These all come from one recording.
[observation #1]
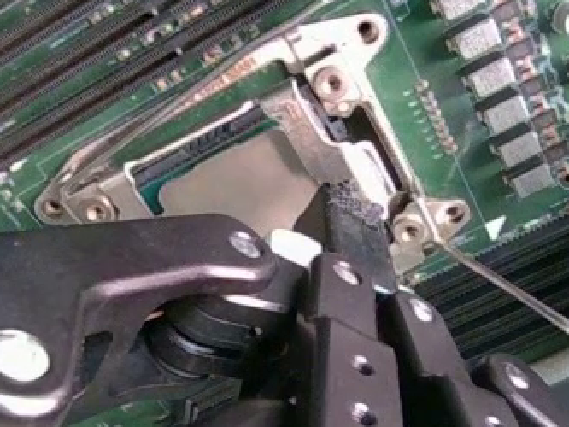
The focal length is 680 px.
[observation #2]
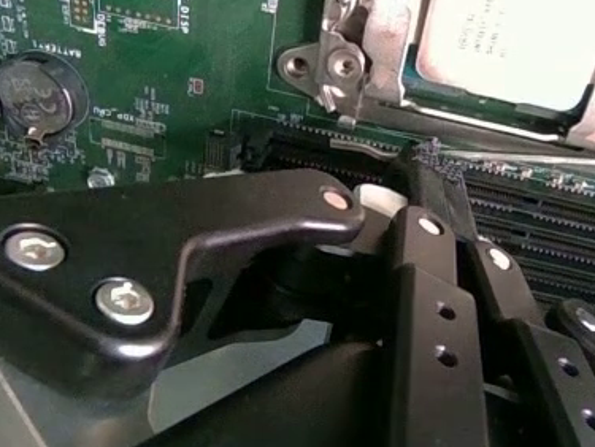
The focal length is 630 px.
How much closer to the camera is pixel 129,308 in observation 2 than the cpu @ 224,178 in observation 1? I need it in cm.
9.9 cm.
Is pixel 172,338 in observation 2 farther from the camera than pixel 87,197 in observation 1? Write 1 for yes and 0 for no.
0
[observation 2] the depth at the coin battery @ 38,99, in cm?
17.2 cm.
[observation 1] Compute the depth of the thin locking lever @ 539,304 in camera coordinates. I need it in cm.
19.7 cm.
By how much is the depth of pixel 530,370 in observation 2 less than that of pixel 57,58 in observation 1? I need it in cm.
7.4 cm.
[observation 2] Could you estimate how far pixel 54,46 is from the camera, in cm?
16.9 cm.
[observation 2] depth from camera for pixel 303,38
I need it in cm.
15.2 cm.
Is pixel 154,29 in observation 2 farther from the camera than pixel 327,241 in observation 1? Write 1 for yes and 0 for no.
1
